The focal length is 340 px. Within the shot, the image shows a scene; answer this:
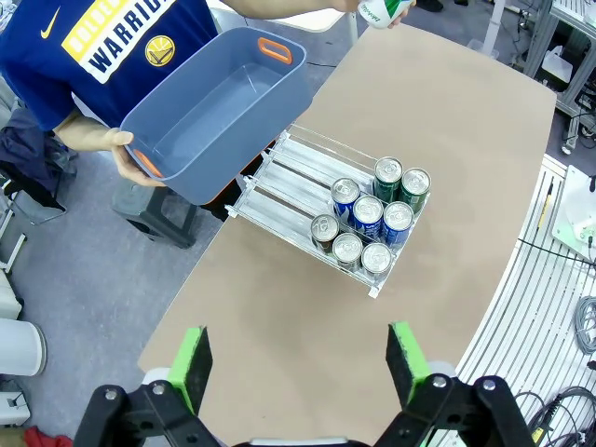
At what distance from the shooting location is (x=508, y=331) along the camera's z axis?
681 millimetres

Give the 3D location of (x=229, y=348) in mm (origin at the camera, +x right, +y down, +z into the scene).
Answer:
(-149, 262, 675)

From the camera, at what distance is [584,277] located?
665 millimetres

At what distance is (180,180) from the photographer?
16.93 inches

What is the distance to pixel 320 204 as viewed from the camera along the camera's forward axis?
0.73 meters

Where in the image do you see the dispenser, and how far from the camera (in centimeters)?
(290, 172), 76.5 centimeters

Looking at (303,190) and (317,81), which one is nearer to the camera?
(303,190)

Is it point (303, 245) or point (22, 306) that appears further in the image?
point (22, 306)

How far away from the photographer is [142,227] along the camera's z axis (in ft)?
5.54

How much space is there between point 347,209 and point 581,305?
0.70 meters

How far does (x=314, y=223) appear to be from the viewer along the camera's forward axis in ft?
1.94

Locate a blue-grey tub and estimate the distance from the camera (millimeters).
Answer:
(219, 111), 567 millimeters

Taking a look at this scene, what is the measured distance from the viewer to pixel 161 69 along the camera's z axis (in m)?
0.57

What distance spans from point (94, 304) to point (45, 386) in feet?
2.61

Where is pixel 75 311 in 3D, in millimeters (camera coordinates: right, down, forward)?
(-1422, 544, 1758)

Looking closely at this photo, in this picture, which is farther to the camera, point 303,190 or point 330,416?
point 303,190

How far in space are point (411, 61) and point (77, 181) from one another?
7.657 feet

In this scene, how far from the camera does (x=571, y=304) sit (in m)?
0.65

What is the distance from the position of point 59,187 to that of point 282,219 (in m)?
2.31
